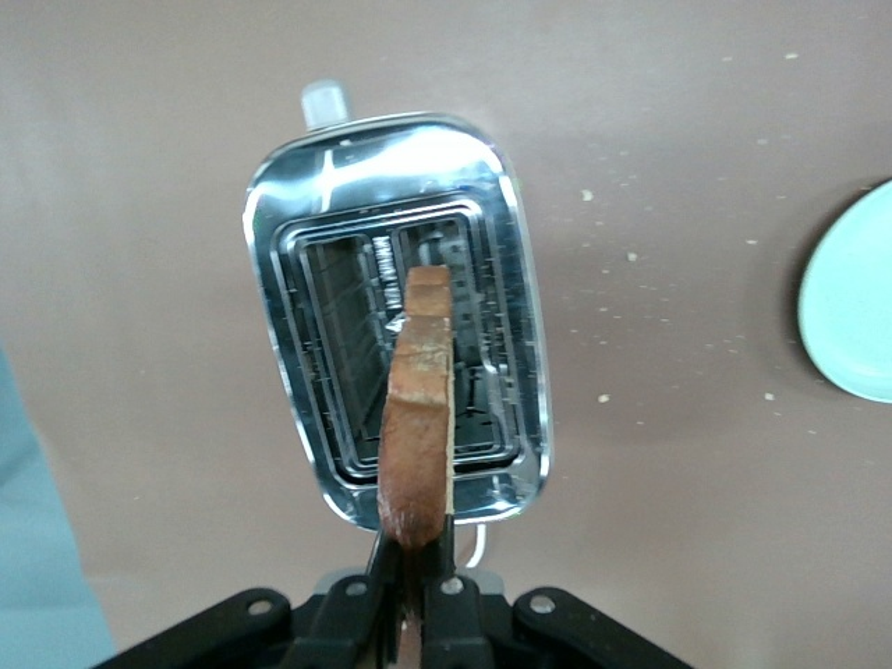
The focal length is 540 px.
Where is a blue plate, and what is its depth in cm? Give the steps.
Location: (846, 285)
Edge pixels: (845, 212), (845, 389)
Apparent span = 389 − 212 = 177 px
Physical span ≈ 15.3 cm
Depth = focal length × physical span / apparent span = 540 × 15.3 / 177 = 46.7 cm
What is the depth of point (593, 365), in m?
0.496
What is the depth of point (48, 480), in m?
0.570
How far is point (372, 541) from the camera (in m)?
0.568
